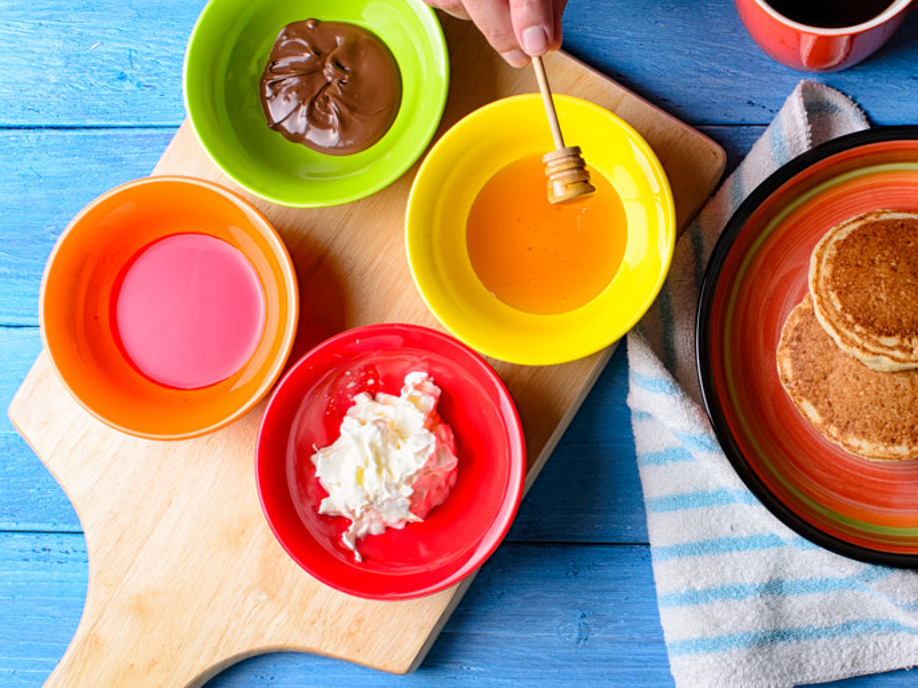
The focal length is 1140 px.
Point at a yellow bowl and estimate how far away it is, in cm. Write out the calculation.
Position in the image: (471, 179)
Endpoints: (413, 274), (667, 179)
Size in the image = √((667 − 413)² + (274 − 179)²) = 271 px
Real size ≈ 12.8 cm
Depth = focal length × real size / size in the image = 1140 × 12.8 / 271 = 53.8 cm
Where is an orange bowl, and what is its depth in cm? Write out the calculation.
Position in the image: (99, 318)
Endpoints: (132, 433), (190, 179)
Size in the image = √((190 − 132)² + (433 − 179)²) = 261 px
Real size ≈ 12.5 cm
Depth = focal length × real size / size in the image = 1140 × 12.5 / 261 = 54.6 cm
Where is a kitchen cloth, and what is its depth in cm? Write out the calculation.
Position in the image: (726, 533)
Endpoints: (710, 199), (791, 687)
Size in the image = √((791 − 710)² + (687 − 199)²) = 495 px
Real size ≈ 24.1 cm
Depth = focal length × real size / size in the image = 1140 × 24.1 / 495 = 55.5 cm
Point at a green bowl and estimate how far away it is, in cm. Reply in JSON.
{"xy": [247, 56], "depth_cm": 55.8}
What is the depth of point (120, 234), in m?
0.56
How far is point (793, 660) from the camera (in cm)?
55.6
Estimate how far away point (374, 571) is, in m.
0.54
